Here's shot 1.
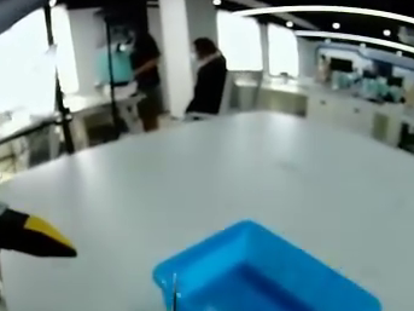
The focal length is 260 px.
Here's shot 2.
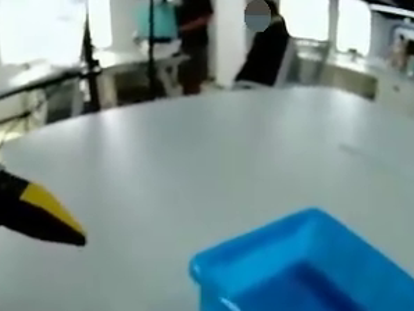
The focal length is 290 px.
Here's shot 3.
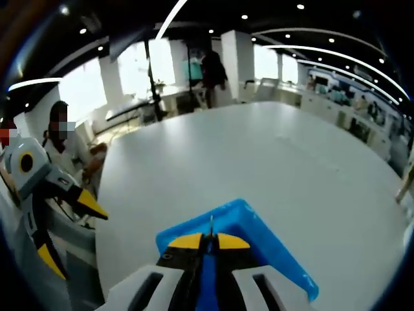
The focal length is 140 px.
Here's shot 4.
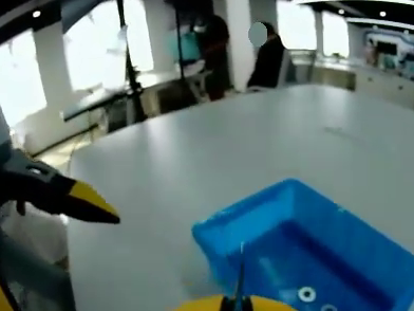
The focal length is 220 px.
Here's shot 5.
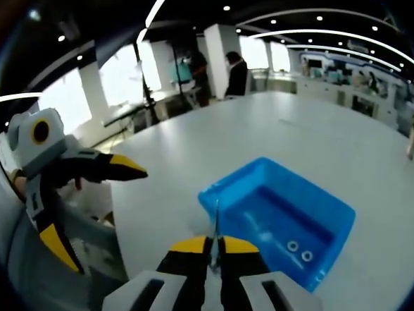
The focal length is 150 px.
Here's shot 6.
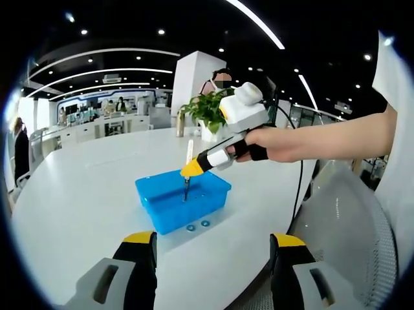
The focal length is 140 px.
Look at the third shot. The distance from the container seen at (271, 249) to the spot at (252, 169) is 199 mm.
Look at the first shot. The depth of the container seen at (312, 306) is 198 mm.
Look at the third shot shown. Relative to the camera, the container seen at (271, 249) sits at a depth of 131 mm.
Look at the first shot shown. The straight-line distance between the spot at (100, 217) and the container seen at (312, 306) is 320 mm.
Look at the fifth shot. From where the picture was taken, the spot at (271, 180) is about 216 mm away.
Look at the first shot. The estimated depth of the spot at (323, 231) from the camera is 330 mm.
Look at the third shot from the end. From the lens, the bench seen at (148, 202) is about 316 mm away.
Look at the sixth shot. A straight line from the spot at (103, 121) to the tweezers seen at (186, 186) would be 3179 mm long.
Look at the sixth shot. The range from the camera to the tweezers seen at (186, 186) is 268 mm.
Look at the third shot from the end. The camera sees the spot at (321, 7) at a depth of 4236 mm.
